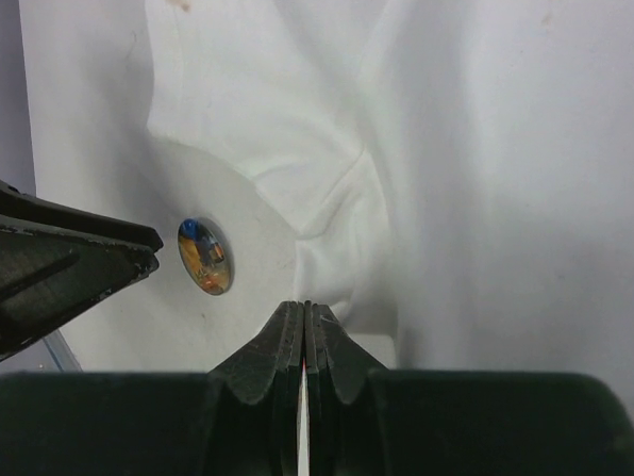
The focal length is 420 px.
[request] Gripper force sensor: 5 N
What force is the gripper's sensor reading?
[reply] 5 N
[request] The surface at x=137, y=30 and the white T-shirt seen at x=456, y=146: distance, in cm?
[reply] 18.6 cm
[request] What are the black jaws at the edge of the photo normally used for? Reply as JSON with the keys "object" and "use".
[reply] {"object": "black gripper jaws", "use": "gripping and holding objects"}
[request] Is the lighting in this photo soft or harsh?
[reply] Soft, with gentle shadows
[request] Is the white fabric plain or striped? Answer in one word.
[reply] Plain
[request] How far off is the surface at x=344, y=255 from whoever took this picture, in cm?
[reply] 15.5 cm
